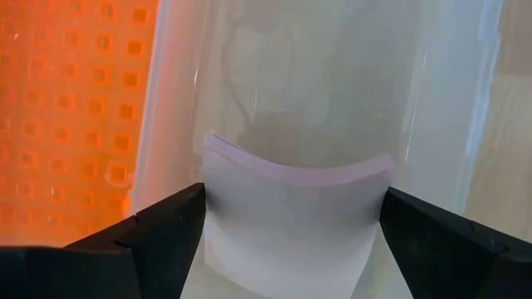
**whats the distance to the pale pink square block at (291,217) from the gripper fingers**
Around 13 millimeters to the pale pink square block at (291,217).

